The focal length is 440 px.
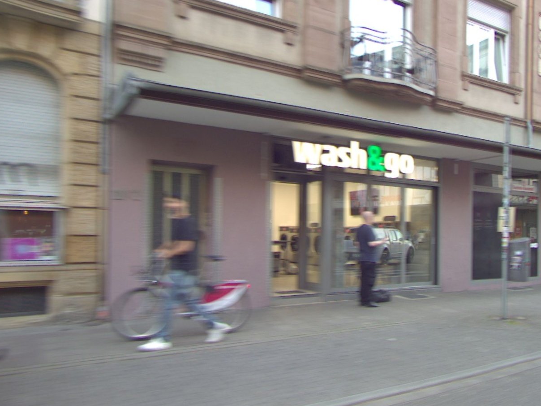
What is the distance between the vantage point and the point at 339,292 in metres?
8.53

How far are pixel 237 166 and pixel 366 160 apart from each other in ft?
8.24

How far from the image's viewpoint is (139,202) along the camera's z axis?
6816mm

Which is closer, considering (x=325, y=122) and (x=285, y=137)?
(x=325, y=122)

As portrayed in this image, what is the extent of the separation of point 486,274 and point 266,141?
21.8 ft

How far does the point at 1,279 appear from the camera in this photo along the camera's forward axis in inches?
235

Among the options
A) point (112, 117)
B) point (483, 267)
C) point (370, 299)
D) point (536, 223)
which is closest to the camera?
point (112, 117)

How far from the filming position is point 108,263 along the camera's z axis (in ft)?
21.5

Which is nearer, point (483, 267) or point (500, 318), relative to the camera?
point (500, 318)

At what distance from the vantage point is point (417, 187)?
10606 mm

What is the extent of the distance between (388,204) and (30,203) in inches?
351

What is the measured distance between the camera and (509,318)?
6.89 meters

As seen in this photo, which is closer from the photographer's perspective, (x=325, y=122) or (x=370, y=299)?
(x=325, y=122)

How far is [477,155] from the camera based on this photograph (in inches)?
398

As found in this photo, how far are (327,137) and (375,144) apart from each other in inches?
37.4

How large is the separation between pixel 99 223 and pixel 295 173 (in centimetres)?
399

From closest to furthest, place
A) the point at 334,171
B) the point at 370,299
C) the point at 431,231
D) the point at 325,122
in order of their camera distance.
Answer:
1. the point at 325,122
2. the point at 370,299
3. the point at 334,171
4. the point at 431,231

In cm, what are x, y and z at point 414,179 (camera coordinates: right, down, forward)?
(318, -51, 966)

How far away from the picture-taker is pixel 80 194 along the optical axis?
259 inches

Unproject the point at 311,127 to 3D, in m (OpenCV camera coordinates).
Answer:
(0.70, -1.25, 7.63)

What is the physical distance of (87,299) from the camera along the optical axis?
6.45 meters

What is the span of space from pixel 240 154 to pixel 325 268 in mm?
2687

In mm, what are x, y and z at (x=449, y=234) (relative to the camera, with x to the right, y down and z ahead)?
(4169, 697, 10150)
